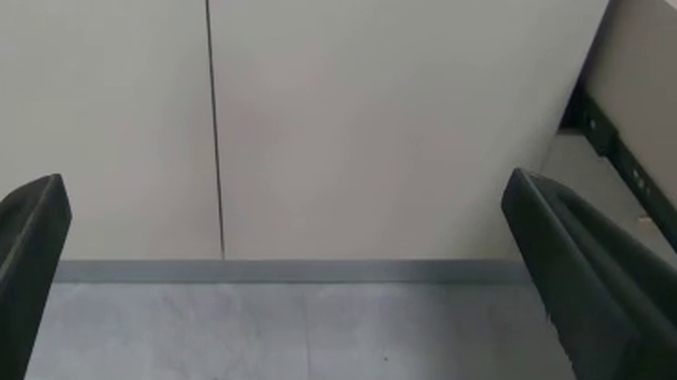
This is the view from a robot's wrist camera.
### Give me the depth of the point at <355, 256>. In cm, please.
90.3 cm.

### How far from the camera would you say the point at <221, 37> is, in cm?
63.7 cm.

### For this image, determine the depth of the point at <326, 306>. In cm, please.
96.8 cm.

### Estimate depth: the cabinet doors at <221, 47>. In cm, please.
64.7 cm.

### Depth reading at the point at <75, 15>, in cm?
59.5 cm.

